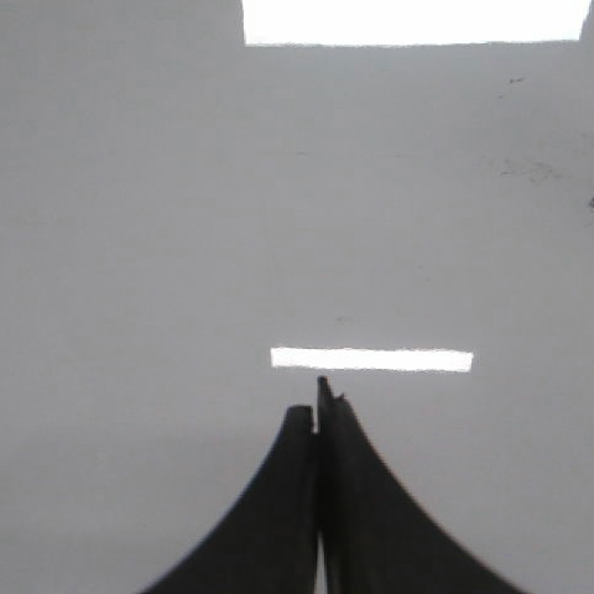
I want to know the distance between the gripper fingertips and the whiteboard at (166, 223). In centimeters, please. Answer: 25.8 centimeters
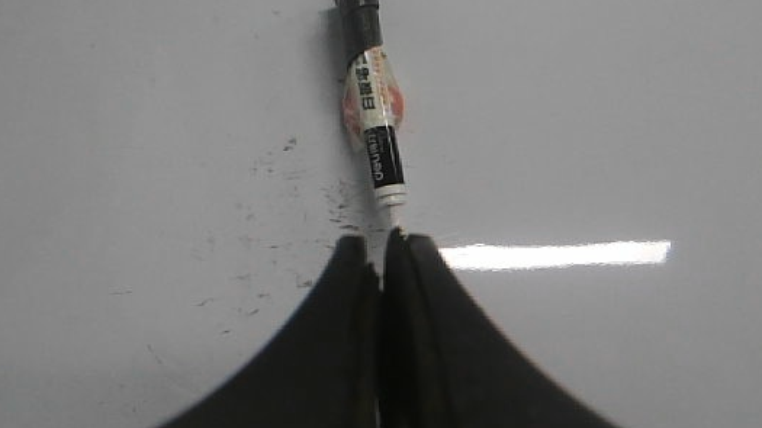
I want to know the distance between the gripper fingertips and the whiteboard at (648, 70). In centimeters, please. Answer: 29.0 centimeters
